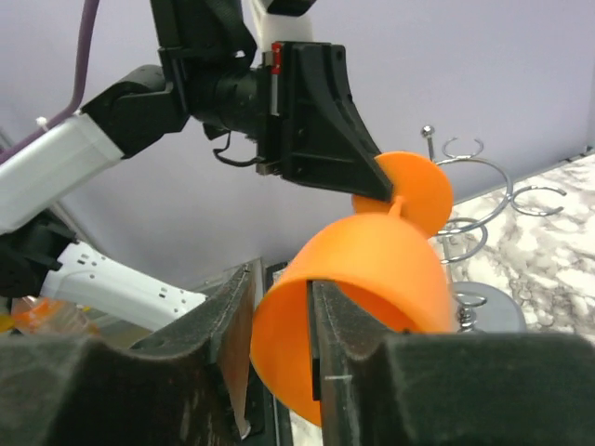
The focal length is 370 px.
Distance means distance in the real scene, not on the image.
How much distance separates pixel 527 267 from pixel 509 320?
4.99 inches

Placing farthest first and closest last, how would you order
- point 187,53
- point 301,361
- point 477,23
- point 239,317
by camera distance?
point 477,23, point 187,53, point 301,361, point 239,317

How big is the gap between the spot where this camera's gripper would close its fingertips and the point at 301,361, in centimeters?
4.5

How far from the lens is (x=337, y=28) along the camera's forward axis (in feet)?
1.953

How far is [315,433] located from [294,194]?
435mm

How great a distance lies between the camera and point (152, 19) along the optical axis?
1.810 feet

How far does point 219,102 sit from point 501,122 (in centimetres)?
64.0

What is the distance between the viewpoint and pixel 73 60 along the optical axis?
1.877 ft

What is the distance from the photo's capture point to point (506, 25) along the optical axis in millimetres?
627

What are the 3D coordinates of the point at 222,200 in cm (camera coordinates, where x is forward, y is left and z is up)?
(73.5, 15.6, 5.1)

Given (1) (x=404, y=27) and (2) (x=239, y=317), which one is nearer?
(2) (x=239, y=317)

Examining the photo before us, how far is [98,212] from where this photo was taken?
713mm

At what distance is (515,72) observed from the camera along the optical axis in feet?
2.208

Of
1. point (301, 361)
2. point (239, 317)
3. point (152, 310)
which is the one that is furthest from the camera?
point (152, 310)

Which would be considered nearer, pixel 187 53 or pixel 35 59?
pixel 187 53

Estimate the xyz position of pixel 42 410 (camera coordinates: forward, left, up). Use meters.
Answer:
(0.030, 0.022, -0.016)

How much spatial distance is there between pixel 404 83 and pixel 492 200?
0.947ft

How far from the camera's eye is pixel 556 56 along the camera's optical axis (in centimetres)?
66.6

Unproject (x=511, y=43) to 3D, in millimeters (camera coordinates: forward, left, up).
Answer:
(644, -378, 327)

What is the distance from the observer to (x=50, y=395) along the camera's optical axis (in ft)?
0.102

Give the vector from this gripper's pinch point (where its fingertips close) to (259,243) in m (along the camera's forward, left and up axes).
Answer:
(0.654, 0.083, -0.021)

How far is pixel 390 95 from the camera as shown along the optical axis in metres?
0.665

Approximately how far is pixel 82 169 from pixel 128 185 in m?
0.366

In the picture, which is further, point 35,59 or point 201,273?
point 201,273

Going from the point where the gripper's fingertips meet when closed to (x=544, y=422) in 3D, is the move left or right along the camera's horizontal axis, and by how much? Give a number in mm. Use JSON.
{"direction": "right", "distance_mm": 25}

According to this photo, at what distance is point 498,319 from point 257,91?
0.440 m

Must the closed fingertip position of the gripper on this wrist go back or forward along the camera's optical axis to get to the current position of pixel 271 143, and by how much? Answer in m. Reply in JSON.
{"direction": "forward", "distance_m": 0.129}
